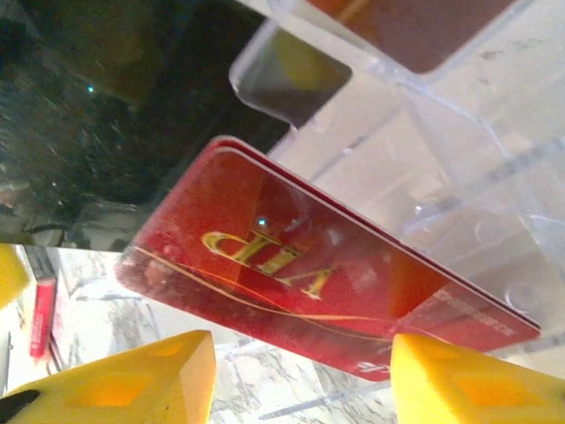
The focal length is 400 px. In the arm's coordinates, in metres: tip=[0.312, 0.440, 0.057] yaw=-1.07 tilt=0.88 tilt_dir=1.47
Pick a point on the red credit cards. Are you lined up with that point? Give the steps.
Red credit cards: at (311, 256)
Where the gripper would land, going straight down: (306, 350)
Offset right in the image ~ 0.014 m
Offset up in the image ~ 0.024 m
Image right, in the arm's axes = (cos(yaw), sin(yaw)) = (cos(-1.07), sin(-1.07)) = (0.480, -0.877)
Image up, in the arm's axes = (-sin(yaw), cos(yaw)) = (0.877, 0.480)
Move = offset right * image right + offset up * image up = 0.014 * (0.480, -0.877) + 0.024 * (0.877, 0.480) = (0.028, -0.001) m
Goal = tip + move = (0.312, 0.440) + (0.028, -0.001) = (0.340, 0.439) m
Length of the move = sqrt(0.028**2 + (-0.001)**2) = 0.028 m
Lined up (within 0.02 m)? 0.028 >= 0.02, so no
